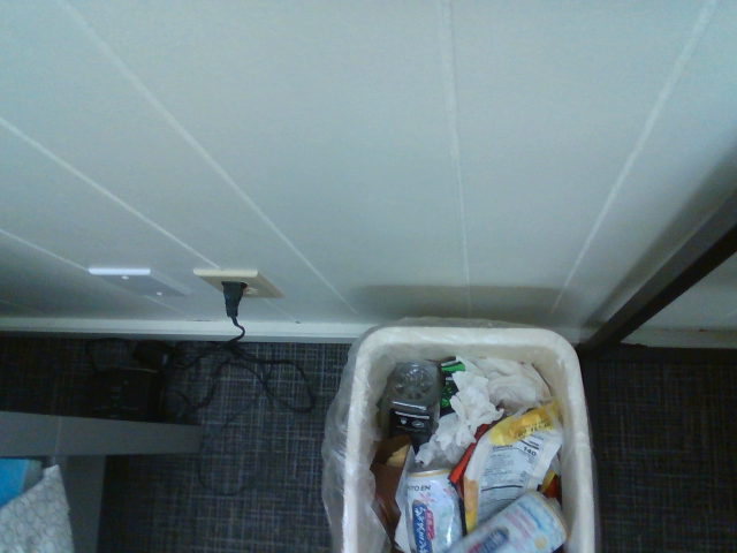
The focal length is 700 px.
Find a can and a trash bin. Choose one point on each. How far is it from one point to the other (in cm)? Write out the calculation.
Can: at (433, 501), depth ≈ 83.4 cm
Trash bin: at (410, 339), depth ≈ 84.7 cm
Difference across the image ≈ 19.3 cm
Depth difference = 84.7 - 83.4 = 1.3 cm
Total distance = sqrt(difference across the image^2 + depth difference^2) = sqrt(19.3^2 + 1.3^2) = 19.3 cm
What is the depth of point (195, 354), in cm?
133.6
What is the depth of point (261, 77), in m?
0.447
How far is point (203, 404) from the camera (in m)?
1.309
